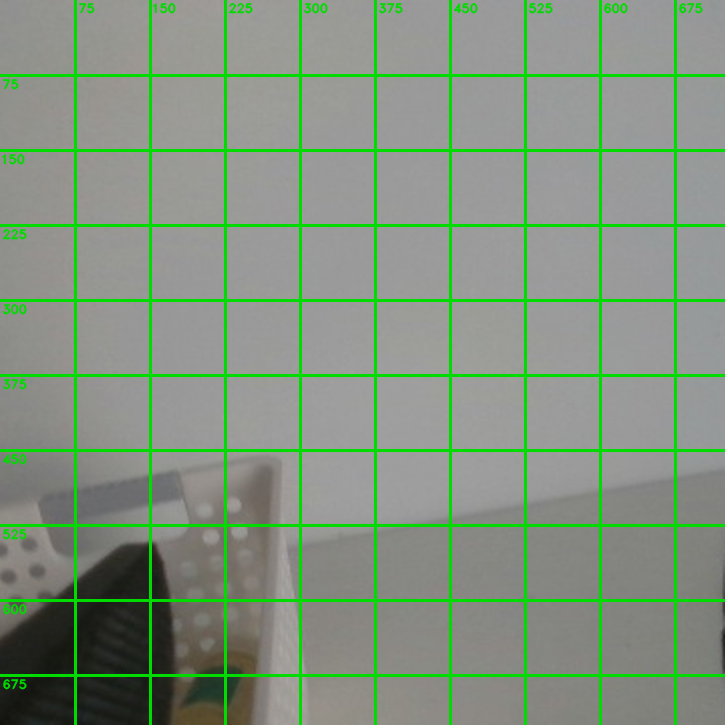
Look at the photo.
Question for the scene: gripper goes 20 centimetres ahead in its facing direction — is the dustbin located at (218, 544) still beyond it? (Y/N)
Y.
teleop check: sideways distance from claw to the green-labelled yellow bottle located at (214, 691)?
10.8 centimetres to the left.
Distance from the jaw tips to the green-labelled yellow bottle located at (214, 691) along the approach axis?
25.8 centimetres.
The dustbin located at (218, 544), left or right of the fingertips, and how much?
11.5 centimetres to the left.
